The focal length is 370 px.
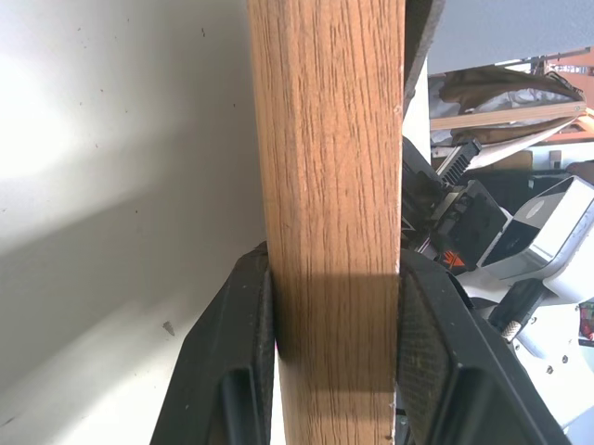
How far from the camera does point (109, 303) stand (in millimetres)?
109

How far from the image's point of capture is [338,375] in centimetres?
8.0

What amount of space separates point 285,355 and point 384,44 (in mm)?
68

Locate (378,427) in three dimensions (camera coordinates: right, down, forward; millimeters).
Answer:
(19, 47, 83)

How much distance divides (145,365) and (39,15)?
0.105 m

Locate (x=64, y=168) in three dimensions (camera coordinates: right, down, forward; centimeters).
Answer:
(-6.3, -1.5, 9.9)

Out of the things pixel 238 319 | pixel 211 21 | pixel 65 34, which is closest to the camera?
pixel 238 319

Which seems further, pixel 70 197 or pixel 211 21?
pixel 211 21

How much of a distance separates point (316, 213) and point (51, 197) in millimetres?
73

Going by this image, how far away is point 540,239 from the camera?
14.5 centimetres

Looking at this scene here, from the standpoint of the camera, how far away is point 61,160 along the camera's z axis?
0.098 meters

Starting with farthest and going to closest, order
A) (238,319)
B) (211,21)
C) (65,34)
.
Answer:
(211,21) → (65,34) → (238,319)

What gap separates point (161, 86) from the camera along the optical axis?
124mm

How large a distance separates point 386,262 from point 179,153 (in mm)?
88

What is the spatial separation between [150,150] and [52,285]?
0.165ft

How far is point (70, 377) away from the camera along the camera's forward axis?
0.100m

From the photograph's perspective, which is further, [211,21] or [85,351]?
[211,21]

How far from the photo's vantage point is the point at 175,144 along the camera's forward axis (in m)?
0.129

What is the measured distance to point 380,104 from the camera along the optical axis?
7.0 cm

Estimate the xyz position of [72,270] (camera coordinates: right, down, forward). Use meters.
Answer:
(-0.061, 0.013, 0.100)

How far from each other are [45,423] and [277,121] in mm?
98

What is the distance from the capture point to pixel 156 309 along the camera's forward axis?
122mm

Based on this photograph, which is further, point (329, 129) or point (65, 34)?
point (65, 34)
